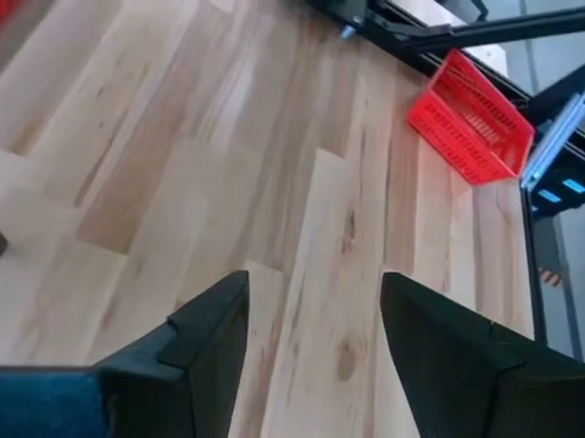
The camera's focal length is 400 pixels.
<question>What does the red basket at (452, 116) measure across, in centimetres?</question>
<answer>16.9 centimetres</answer>
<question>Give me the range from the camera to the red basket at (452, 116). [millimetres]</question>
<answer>457 millimetres</answer>
